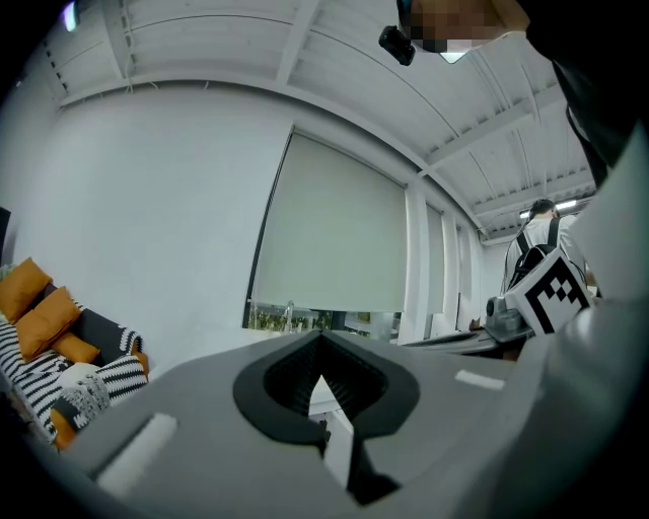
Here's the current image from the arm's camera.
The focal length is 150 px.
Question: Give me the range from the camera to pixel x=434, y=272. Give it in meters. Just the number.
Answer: 1.92

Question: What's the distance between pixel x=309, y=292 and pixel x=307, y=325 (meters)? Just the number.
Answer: 0.28

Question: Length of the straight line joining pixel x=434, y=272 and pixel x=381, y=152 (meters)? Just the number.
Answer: 1.77

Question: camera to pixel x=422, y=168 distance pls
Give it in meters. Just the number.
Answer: 1.61

